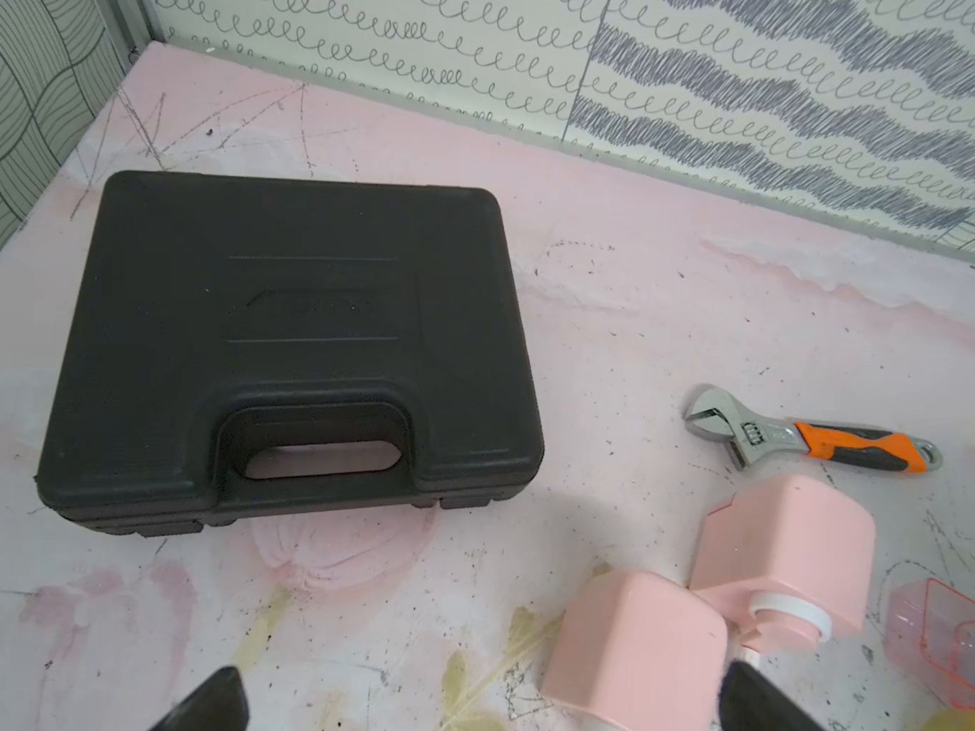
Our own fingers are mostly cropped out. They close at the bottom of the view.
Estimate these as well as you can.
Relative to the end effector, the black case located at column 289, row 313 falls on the left.
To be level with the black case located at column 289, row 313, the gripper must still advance 18.8 cm.
